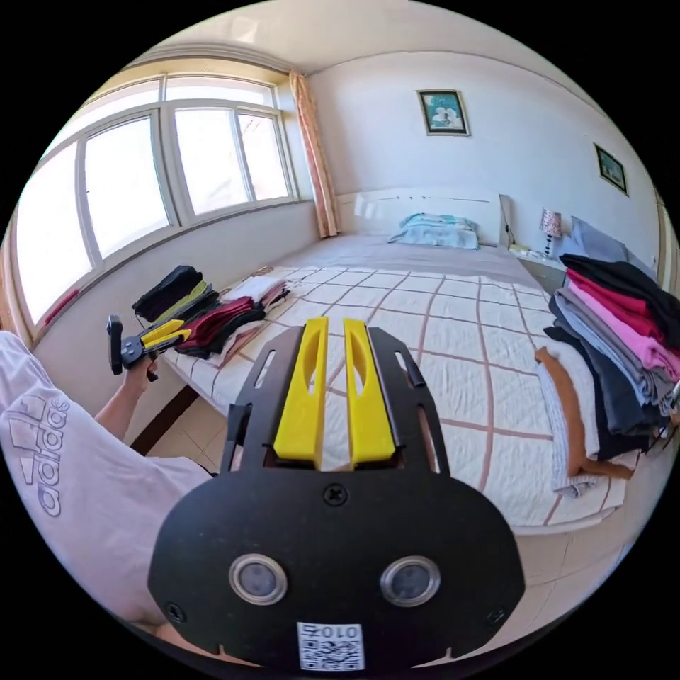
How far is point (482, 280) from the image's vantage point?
0.94m

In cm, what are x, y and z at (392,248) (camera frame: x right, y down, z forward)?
(47.7, -89.8, 165.5)

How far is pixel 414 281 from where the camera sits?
3.353ft

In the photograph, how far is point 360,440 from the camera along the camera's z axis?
6.4cm

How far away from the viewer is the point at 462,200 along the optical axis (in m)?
1.62

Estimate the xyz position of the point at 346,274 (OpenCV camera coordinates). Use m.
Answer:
(0.040, -0.470, 1.234)

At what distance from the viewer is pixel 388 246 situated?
175.9 cm

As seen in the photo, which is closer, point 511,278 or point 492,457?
point 492,457

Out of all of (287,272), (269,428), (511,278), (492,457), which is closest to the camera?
(269,428)

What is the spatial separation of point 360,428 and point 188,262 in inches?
70.21

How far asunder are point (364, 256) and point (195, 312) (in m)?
1.30

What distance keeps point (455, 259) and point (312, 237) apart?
1743 mm

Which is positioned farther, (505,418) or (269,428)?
(505,418)

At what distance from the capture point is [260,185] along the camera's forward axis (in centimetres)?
169.0

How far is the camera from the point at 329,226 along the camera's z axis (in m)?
2.29

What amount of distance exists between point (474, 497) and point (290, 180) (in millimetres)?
3016

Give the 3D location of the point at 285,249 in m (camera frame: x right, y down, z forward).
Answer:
(-0.603, -1.075, 1.995)

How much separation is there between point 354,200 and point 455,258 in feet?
5.58

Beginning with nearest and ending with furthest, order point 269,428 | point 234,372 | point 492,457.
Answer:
1. point 269,428
2. point 492,457
3. point 234,372

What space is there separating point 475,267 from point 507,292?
401 mm

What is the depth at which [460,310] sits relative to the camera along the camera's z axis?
0.75 m

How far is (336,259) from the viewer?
1.56 m

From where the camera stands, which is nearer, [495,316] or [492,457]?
[492,457]
